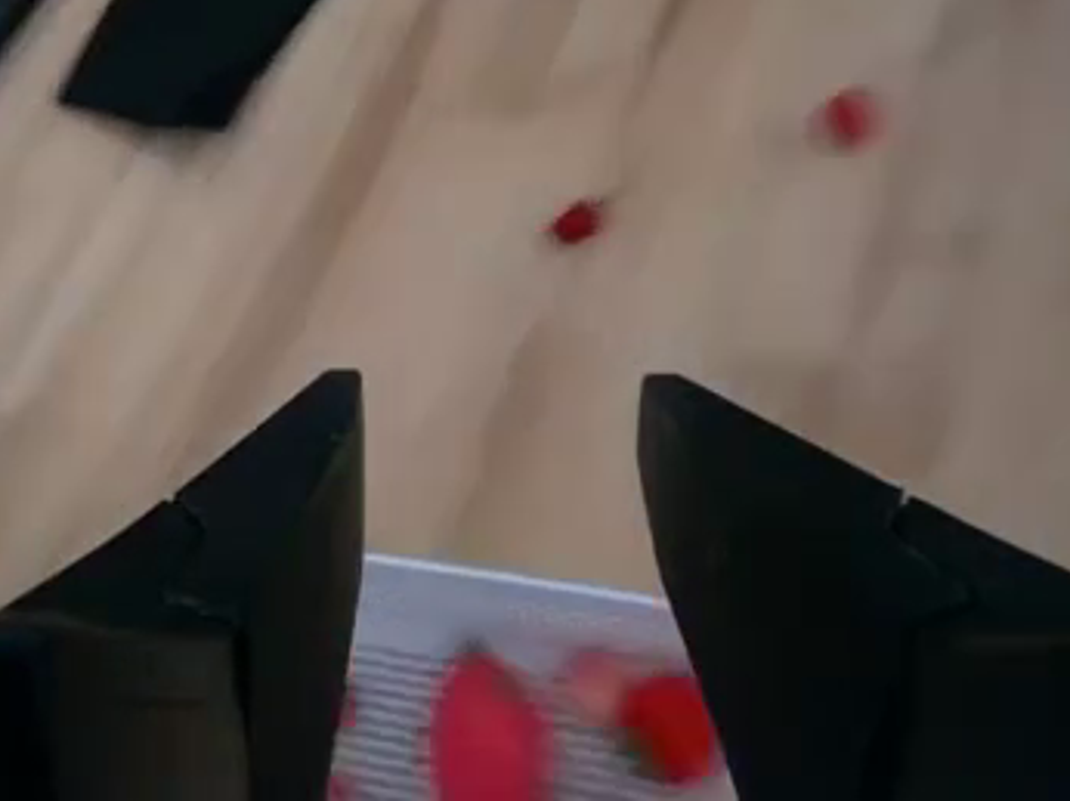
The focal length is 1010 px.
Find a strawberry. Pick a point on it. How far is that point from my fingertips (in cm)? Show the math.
Where the fingertips would meet: at (505, 429), depth: about 11.0 cm
Strawberry: at (490, 725), depth: about 37.0 cm
Ahead = object depth - fingertip depth = 37.0 - 11.0 = 26.0 cm
Right of the fingertips: about 1.9 cm
Down from the fingertips: about 15.5 cm
Total distance = sqrt(ahead^2 + right^2 + down^2) = sqrt(26.0^2 + 1.9^2 + 15.5^2) = 30.3 cm
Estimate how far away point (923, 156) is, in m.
0.505
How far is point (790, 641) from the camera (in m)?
0.074
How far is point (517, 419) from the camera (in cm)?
47.3
